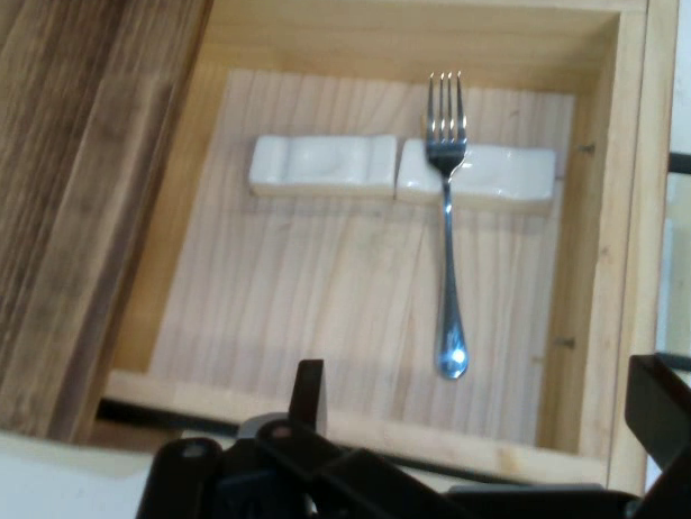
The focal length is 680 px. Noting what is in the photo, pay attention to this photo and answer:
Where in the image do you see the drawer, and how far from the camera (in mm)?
(618,215), 364 mm

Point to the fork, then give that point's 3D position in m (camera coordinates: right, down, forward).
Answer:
(448, 226), at (0.070, -0.022, 0.458)

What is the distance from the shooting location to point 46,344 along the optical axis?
0.372 meters

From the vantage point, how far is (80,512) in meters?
0.480

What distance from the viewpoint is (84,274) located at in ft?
1.249

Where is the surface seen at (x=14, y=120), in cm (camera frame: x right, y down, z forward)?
(-20.3, -8.5, 42.1)

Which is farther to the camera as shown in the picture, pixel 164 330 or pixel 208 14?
pixel 164 330

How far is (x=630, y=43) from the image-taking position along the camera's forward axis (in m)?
0.392

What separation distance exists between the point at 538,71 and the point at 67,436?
0.370 metres

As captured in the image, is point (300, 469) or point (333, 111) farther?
point (333, 111)

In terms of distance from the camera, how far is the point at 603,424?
0.337 meters

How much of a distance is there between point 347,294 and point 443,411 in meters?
0.100

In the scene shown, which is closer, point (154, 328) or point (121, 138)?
point (121, 138)

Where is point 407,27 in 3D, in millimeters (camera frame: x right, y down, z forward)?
(41, -154, 452)

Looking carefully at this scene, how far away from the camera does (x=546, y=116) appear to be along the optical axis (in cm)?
48.2

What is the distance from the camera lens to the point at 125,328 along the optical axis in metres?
0.395

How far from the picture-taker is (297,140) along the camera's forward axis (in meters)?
0.491

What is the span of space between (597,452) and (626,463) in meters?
0.014

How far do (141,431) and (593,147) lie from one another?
1.074 feet
